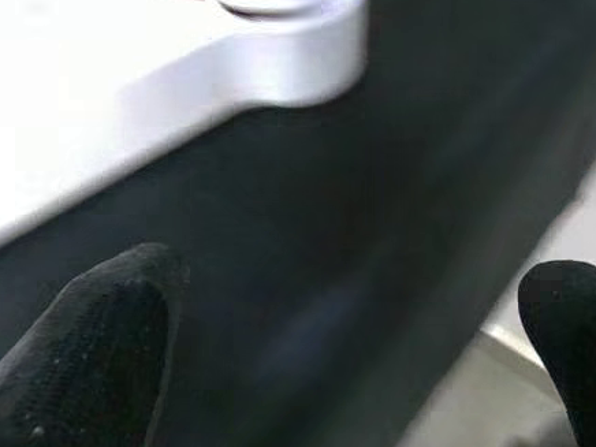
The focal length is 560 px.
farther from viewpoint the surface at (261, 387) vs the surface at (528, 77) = surface at (528, 77)
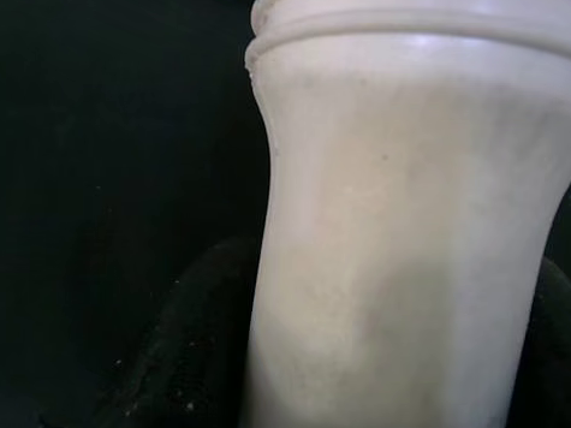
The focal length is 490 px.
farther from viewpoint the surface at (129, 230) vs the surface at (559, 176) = surface at (129, 230)
